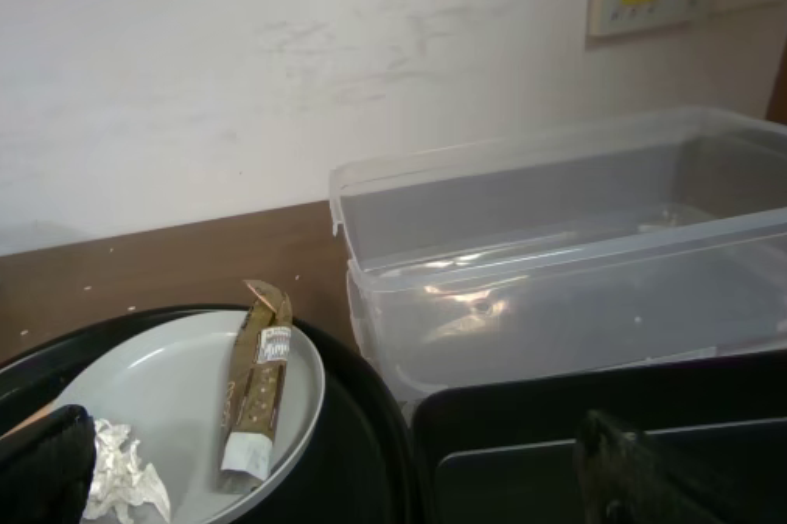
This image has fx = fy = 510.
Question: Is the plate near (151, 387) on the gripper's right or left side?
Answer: The answer is left.

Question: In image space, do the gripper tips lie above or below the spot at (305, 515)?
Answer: In the image, the gripper tips are above the spot at (305, 515).

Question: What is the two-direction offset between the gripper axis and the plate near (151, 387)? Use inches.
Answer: The in-plane displacement from the gripper axis to the plate near (151, 387) amounts to 5.2 inches left and 6.8 inches down.

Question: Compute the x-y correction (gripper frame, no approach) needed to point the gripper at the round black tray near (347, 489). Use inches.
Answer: 0.3 inches right and 6.4 inches down, then it's aligned.

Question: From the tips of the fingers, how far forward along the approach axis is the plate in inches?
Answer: Around 8.6 inches to go.

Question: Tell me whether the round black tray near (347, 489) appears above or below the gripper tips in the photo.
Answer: The round black tray near (347, 489) appears below the gripper tips in the photo.

